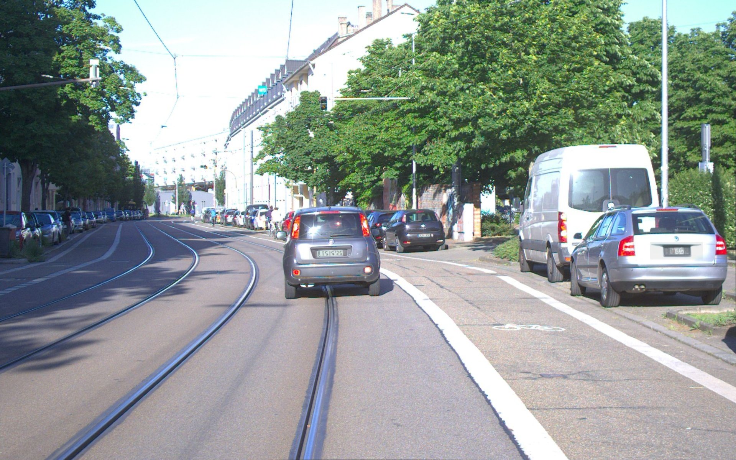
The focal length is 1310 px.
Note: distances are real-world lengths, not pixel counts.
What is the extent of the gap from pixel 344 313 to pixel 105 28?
123 feet

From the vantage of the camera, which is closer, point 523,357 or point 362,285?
point 523,357

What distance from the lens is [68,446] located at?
27.6ft

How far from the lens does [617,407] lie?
9.98 meters

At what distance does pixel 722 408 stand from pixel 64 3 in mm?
49597

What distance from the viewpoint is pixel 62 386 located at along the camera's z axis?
37.2ft

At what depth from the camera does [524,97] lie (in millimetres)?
32259

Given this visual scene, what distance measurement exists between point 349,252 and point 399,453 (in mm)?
12985

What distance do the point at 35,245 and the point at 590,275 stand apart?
74.6 ft

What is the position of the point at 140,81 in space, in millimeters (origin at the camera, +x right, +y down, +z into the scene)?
(-9592, -6090, 55978)

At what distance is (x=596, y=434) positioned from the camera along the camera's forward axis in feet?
29.0

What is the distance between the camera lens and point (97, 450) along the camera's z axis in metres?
8.45

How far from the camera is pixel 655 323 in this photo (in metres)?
16.9

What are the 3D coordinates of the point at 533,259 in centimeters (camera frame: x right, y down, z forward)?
(375, 75, 2927)

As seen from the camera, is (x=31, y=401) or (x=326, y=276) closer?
(x=31, y=401)

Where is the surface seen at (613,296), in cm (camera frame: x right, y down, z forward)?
(366, 105, 1933)

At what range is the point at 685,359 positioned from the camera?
518 inches

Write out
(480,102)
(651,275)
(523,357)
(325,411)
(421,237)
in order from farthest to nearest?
(421,237), (480,102), (651,275), (523,357), (325,411)

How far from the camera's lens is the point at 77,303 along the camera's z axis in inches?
828

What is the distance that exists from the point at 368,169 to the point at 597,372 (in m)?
63.2

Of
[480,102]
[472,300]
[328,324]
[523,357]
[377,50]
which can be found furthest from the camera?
[377,50]

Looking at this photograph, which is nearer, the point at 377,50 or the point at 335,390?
the point at 335,390

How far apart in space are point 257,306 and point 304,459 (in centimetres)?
1226
